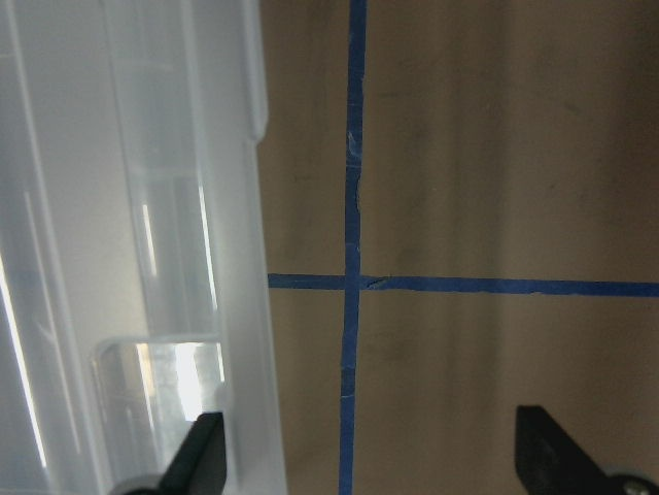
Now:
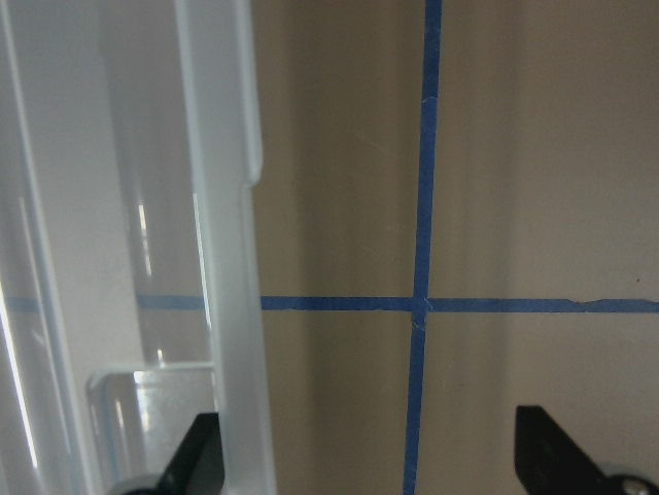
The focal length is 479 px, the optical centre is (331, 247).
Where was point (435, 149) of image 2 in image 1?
out of view
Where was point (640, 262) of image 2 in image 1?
out of view
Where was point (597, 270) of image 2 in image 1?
out of view
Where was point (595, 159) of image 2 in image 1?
out of view
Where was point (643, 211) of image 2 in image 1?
out of view
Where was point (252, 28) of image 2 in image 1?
out of view
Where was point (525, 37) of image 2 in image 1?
out of view
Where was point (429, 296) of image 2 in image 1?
out of view
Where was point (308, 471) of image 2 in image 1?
hidden
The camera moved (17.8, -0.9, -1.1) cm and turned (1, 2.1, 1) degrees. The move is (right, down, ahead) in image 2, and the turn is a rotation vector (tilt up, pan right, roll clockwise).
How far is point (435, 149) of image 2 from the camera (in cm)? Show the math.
Match in image 1: out of view, so can't triangulate
Depth by eye ≈ 30.8 cm
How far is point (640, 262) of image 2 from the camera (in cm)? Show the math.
Match in image 1: out of view, so can't triangulate
Depth by eye ≈ 32.5 cm
